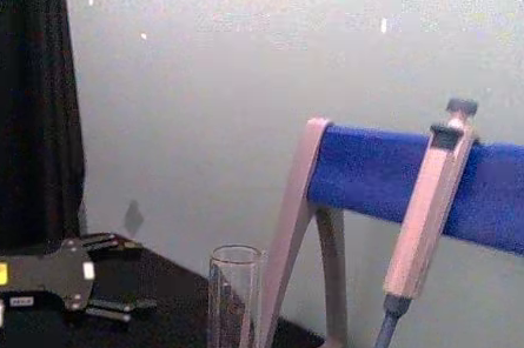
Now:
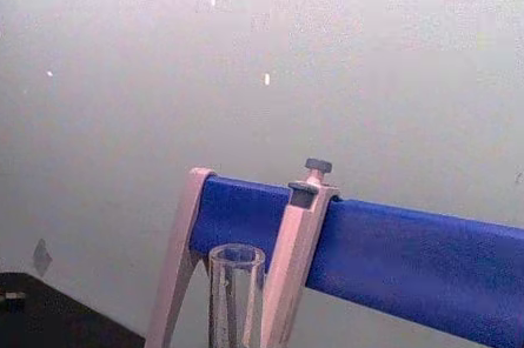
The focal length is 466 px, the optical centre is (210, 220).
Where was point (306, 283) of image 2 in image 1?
[444, 231]
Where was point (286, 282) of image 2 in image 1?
[424, 228]
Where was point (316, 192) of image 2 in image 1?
[461, 134]
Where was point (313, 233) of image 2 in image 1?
[455, 178]
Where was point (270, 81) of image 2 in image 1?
[386, 28]
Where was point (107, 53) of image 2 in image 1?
[205, 10]
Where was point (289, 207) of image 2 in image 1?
[429, 151]
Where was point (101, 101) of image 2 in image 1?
[198, 60]
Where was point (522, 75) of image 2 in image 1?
out of view
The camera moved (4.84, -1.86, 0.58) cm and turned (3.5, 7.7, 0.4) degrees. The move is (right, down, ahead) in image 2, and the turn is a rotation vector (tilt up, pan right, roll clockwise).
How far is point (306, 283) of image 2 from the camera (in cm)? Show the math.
Same point in image 1: (444, 231)
Lens distortion: small
With the camera's turn undone = (444, 231) rotated by (-3.5, -7.7, -0.4) degrees = (371, 257)
Parallax in x = 371 - 306 = 65 px
Pixels from centre = 371 - 210 = 161 px
Depth = (focal length * move right - pixels from centre * move ahead) / parallax = (466 * 4.84 - 161 * 0.58) / 65 = (2255.44 - 93.38) / 65 = 2162.06 / 65 = 33.3 cm
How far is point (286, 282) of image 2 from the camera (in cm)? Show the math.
Same point in image 1: (424, 228)
Lens distortion: small
With the camera's turn undone = (424, 228) rotated by (-3.5, -7.7, -0.4) degrees = (353, 254)
Parallax in x = 353 - 286 = 67 px
Pixels from centre = 353 - 210 = 143 px
Depth = (focal length * move right - pixels from centre * move ahead) / parallax = (466 * 4.84 - 143 * 0.58) / 67 = (2255.44 - 82.94) / 67 = 2172.5 / 67 = 32.4 cm
